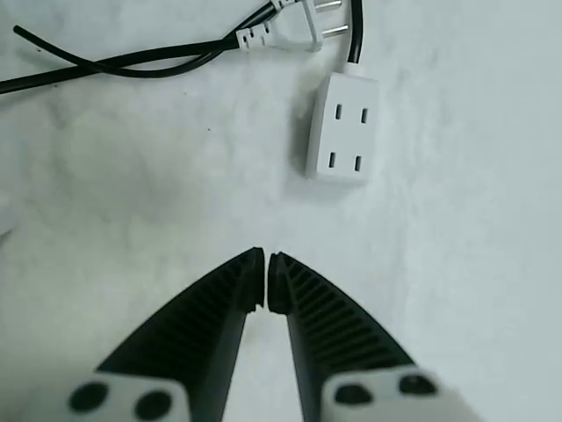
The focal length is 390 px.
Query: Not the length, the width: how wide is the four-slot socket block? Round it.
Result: ~0.03 m
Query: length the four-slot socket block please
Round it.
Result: ~0.05 m
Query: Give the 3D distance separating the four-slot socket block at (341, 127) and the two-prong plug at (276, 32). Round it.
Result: ~0.05 m
